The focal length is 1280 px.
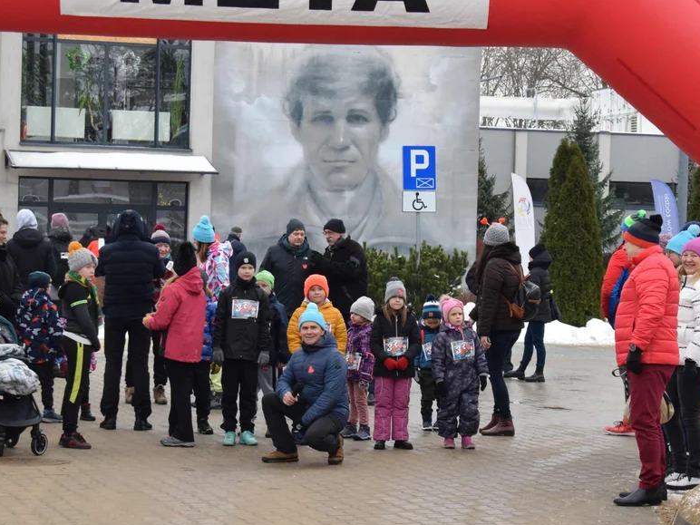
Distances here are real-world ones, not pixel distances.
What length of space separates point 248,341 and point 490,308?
2.47 meters

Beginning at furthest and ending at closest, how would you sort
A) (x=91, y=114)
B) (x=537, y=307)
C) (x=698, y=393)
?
(x=91, y=114)
(x=537, y=307)
(x=698, y=393)

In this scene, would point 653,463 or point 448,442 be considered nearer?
point 653,463

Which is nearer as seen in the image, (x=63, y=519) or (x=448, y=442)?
(x=63, y=519)

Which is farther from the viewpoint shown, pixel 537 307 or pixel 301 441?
pixel 537 307

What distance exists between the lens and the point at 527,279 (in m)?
16.8

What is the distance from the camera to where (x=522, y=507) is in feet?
29.4

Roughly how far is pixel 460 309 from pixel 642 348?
3.07 m

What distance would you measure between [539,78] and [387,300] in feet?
165

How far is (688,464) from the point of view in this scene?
31.6 ft

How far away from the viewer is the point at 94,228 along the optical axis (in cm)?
3052

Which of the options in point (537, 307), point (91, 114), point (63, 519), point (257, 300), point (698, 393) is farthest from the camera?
point (91, 114)

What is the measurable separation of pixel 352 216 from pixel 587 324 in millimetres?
9367

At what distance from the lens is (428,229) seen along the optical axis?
113 feet

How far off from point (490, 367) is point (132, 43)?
21.0 m

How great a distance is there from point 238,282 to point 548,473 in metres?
3.20

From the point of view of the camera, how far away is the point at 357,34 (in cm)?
967

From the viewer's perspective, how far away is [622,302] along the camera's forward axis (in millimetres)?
9167

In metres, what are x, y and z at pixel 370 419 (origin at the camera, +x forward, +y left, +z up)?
(13.10, -0.21, -1.60)

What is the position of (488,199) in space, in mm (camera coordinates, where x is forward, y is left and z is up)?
(43992, -4726, 2171)

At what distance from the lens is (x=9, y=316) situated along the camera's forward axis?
12.4 meters

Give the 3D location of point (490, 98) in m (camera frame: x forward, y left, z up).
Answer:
(53.89, -5.87, 6.88)

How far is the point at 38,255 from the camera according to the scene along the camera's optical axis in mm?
13462
